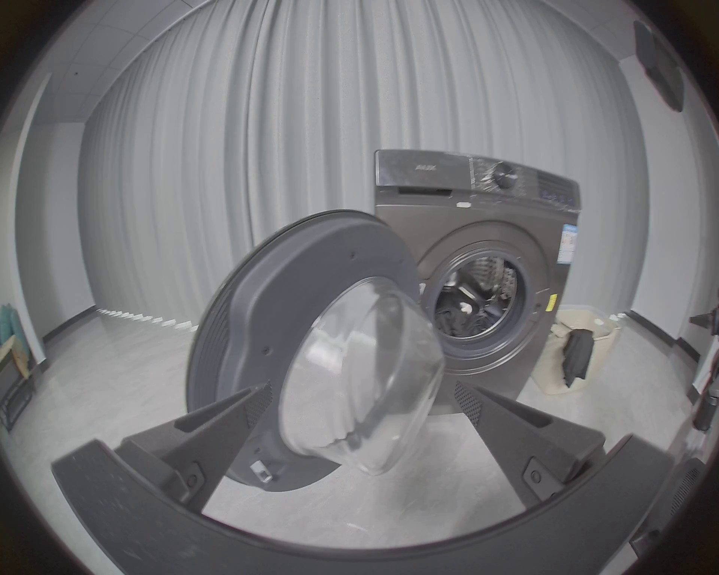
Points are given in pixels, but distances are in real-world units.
If I drew a straight line from the point at x=469, y=160 to the point at x=333, y=356, how long would it be? No need to be exact. 0.48 m
Compare the depth of the point at x=297, y=404 and the point at x=202, y=200. Which is farther? the point at x=202, y=200
What distance separates the point at x=469, y=160 from the camera? No need to be exact. 0.35 m
Tell me how far into the scene the point at x=240, y=184 sits, measured from the camera. No need to be exact. 0.85 m
Work out how far the point at x=333, y=356 is from the camera's viewpoint. No need to be exact. 0.20 m
camera to the point at x=464, y=312 distance pls
No need to be exact. 0.72 m
How far into the scene is the point at x=278, y=213, counting from the camera? No need to be exact. 0.92 m
